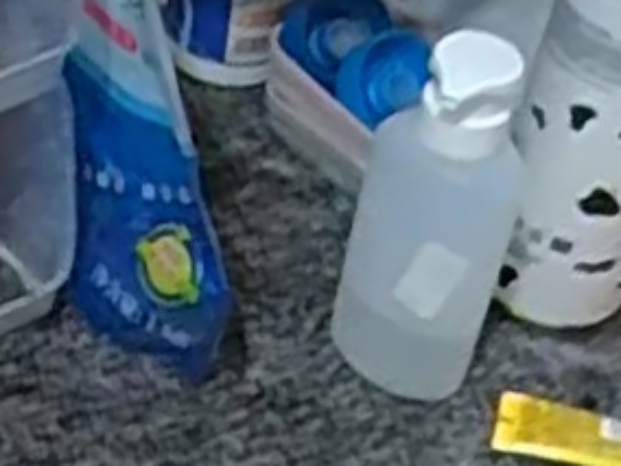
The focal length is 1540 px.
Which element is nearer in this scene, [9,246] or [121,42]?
[121,42]

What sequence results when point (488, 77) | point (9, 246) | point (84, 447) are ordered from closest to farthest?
1. point (488, 77)
2. point (84, 447)
3. point (9, 246)

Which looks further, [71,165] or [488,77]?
[71,165]

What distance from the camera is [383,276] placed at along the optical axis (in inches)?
25.19

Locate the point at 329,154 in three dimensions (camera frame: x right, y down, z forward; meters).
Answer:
(0.009, -0.039, 0.767)

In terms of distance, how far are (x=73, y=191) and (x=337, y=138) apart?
0.161 meters

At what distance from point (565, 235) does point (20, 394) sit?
243 millimetres

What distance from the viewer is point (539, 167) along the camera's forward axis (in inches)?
26.20

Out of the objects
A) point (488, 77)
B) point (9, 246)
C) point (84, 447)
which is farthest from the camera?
point (9, 246)

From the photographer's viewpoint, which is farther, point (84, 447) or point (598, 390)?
point (598, 390)

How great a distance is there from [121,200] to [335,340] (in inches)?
4.54

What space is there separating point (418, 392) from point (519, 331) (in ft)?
0.215

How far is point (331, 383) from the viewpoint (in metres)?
0.677

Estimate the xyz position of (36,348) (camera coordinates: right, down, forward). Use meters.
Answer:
(-0.118, 0.051, 0.659)

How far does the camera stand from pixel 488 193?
0.606m

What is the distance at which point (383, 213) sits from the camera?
625 mm

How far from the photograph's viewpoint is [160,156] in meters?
0.656

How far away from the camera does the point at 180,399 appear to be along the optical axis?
0.655 metres

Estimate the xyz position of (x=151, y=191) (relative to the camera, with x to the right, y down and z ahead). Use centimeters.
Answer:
(-6.6, -1.7, 64.6)

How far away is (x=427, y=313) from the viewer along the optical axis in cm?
63.7

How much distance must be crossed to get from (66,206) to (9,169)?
0.128ft

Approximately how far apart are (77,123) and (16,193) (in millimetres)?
66

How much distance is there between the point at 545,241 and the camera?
0.688 m
